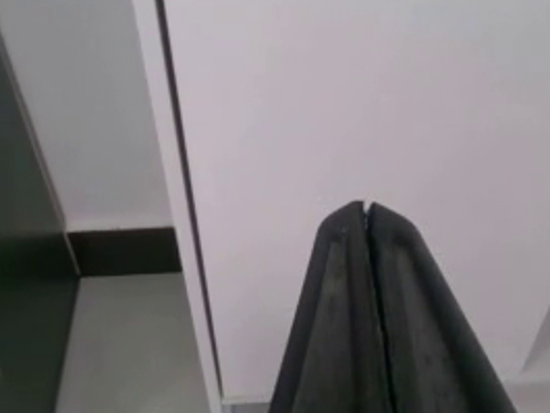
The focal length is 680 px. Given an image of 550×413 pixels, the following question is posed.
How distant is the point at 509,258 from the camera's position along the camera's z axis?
422mm

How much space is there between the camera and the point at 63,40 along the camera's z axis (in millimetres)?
588

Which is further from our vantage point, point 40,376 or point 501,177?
point 40,376

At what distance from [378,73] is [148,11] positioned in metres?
0.108

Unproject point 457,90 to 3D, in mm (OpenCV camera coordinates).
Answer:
(90, -57, 334)

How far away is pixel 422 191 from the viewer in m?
0.378

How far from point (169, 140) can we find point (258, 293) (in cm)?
12.8

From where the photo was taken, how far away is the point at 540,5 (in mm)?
306

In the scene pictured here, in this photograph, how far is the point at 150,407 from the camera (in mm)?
657

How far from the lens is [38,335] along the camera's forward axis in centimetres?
63.1

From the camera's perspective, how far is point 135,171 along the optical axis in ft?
2.249

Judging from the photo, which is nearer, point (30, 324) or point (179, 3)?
point (179, 3)

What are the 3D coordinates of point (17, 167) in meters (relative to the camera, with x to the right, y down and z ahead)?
(-0.222, -0.033, 0.607)

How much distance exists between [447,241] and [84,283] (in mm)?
490

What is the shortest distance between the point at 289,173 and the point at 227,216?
0.046 meters

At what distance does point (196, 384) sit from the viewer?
67.3 centimetres

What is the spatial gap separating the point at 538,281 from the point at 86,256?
1.625 feet

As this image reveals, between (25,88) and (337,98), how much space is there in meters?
0.379

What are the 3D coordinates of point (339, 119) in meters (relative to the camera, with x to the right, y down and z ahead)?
(0.033, -0.043, 0.343)

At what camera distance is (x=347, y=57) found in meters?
0.319

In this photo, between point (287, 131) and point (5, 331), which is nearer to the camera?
point (287, 131)
